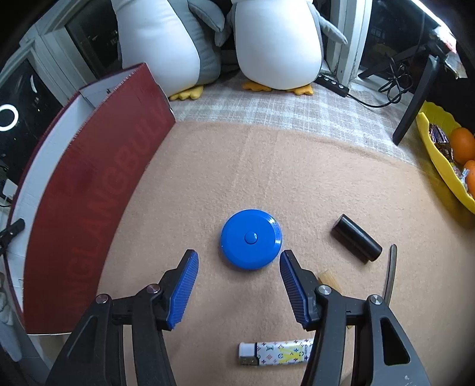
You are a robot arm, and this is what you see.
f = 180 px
A grasp on the blue round lid requires a jaw opening of about 5 centimeters.
Judging by eye, the blue round lid is 14 centimeters from the camera.
